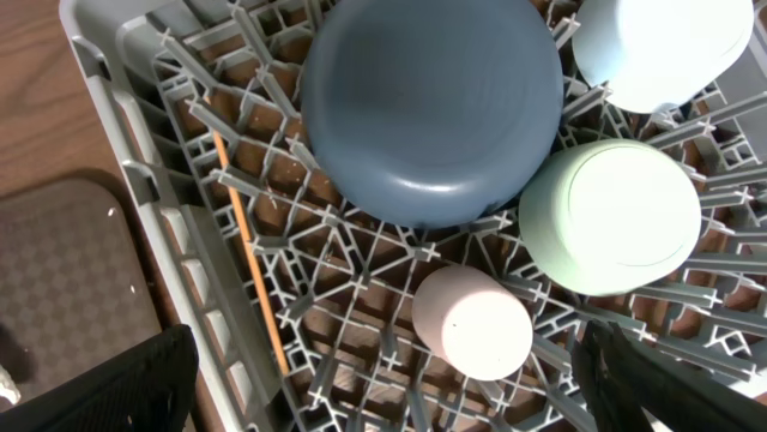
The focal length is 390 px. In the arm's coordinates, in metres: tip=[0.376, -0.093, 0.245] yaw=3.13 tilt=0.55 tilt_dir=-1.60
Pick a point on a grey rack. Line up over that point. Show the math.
Grey rack: pixel (374, 258)
Spot straight below the gripper: (378, 288)
Offset right in the picture ≈ -0.003 m
Offset up in the picture ≈ 0.026 m
Picture right, in the arm's axes = (cos(yaw), sin(yaw)) = (cos(3.13), sin(3.13)) = (-1.000, 0.012)
Picture up, in the arm's axes = (-sin(yaw), cos(yaw)) = (-0.012, -1.000)
Move = offset right * picture right + offset up * picture up = -0.003 * (-1.000, 0.012) + 0.026 * (-0.012, -1.000) = (0.003, -0.026) m
Target = tip + move = (0.376, -0.093) + (0.003, -0.026) = (0.379, -0.119) m
Distance to move = sqrt(0.003^2 + (-0.026)^2) = 0.026 m
Lined up before moving (within 0.02 m)? 0.026 >= 0.02, so no
